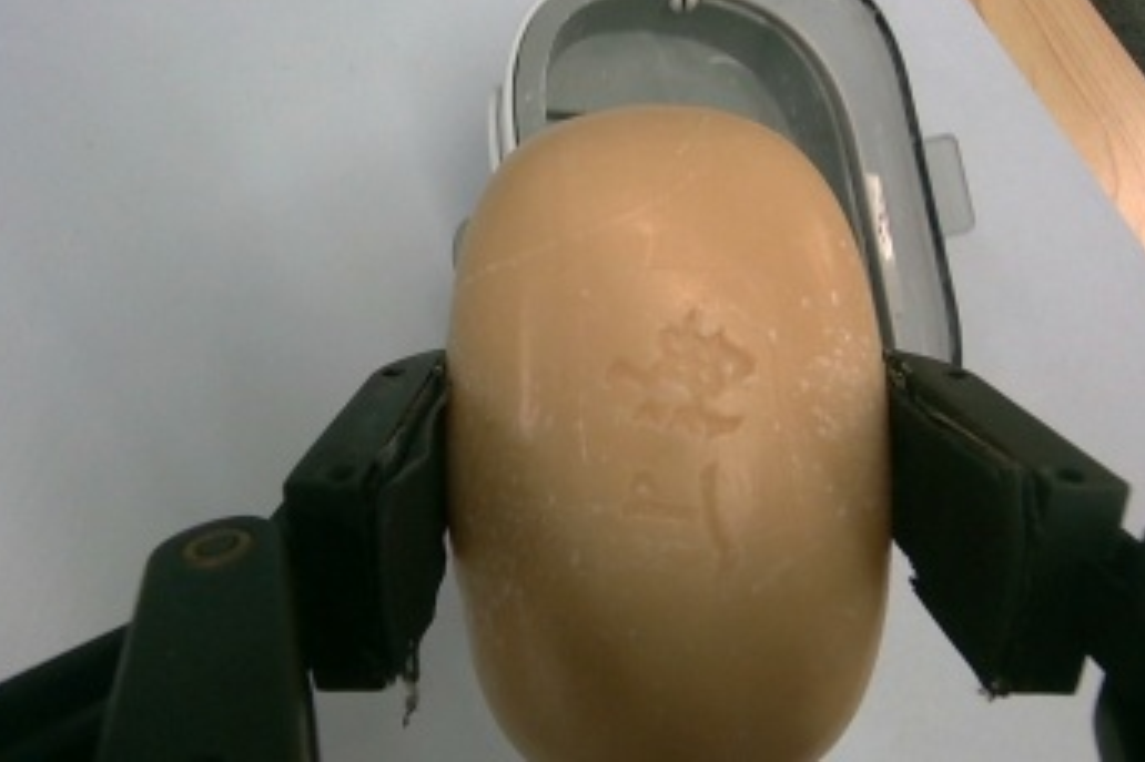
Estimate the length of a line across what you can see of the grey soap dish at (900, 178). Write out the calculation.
True size ≈ 9.7 cm
Edge pixels: (529, 10), (928, 186)
Size in pixels = √((928 − 529)² + (186 − 10)²) = 436 px
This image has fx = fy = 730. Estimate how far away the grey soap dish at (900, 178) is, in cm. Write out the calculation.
Depth = focal length × true size ÷ size in pixels = 730 × 9.7 ÷ 436 = 16.2 cm
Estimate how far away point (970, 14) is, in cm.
22.5
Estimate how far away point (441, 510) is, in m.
0.083
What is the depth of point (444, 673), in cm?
17.3
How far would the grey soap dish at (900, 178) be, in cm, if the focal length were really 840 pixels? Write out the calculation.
Depth = focal length × true size ÷ size in pixels = 840 × 9.7 ÷ 436 = 18.7 cm
